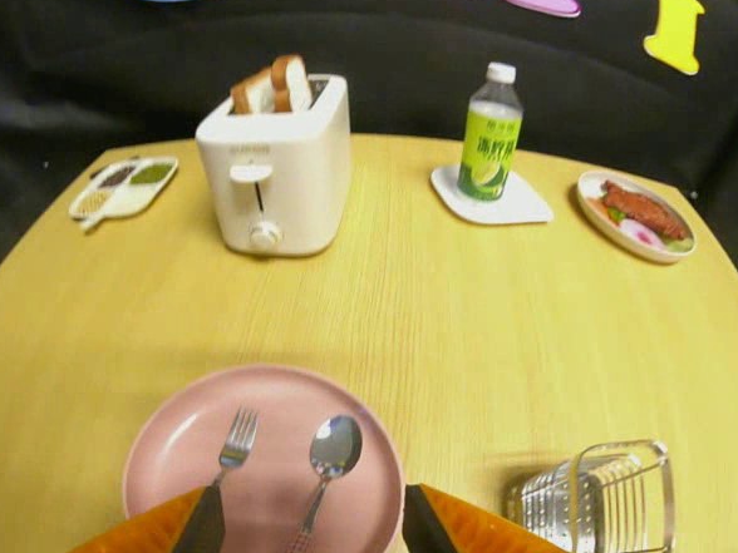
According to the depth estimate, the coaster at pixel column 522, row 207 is 51 centimetres from the camera.
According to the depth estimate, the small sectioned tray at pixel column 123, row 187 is 54 centimetres from the camera.
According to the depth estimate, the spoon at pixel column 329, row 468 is 26 centimetres from the camera.
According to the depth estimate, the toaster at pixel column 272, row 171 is 35 centimetres from the camera.
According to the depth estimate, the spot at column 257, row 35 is 56 centimetres from the camera.
